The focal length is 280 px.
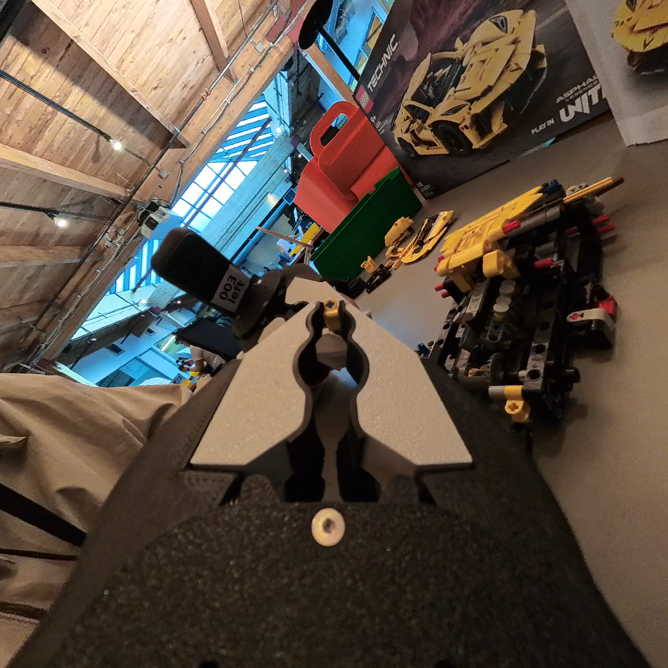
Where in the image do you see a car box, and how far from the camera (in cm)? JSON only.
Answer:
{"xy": [488, 83], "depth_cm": 35.9}

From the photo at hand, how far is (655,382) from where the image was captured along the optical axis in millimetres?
123

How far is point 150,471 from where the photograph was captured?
6.2cm

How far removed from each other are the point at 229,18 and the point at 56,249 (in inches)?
157.52

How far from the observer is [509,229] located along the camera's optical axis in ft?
0.543

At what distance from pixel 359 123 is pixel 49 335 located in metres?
6.277

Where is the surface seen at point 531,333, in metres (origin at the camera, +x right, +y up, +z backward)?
(0.119, 0.000, -0.169)

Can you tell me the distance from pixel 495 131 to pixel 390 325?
12.70 inches

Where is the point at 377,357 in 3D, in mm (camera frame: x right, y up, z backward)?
(15, -8, -96)

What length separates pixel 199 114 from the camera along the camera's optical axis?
4.366 meters

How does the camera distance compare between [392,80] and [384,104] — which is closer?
[392,80]

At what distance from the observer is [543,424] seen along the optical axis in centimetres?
14.6

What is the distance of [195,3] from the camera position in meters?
3.155

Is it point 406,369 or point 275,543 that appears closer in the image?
point 275,543

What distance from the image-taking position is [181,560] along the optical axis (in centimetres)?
4.5

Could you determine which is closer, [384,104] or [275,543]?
[275,543]

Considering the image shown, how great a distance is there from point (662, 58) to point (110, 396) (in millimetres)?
644

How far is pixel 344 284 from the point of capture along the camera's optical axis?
59.7cm
